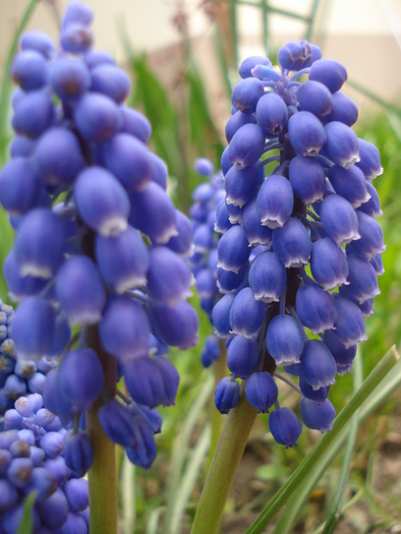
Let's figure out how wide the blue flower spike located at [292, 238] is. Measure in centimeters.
The blue flower spike located at [292, 238] is roughly 2.4 centimetres across.
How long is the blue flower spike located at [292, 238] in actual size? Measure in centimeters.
The object referred to as the blue flower spike located at [292, 238] is roughly 5.0 centimetres long.
